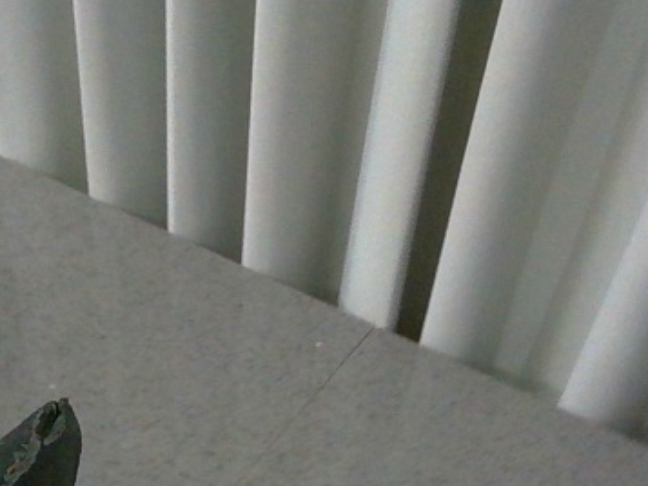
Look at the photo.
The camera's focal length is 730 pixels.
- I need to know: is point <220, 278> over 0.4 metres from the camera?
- Yes.
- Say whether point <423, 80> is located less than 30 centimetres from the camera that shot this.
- No.
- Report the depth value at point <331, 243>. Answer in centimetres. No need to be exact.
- Around 64 centimetres.
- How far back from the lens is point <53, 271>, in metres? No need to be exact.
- Around 0.60 metres.
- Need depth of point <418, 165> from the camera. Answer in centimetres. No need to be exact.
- Around 52 centimetres.
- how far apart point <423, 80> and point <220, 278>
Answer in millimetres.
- Around 251 millimetres.
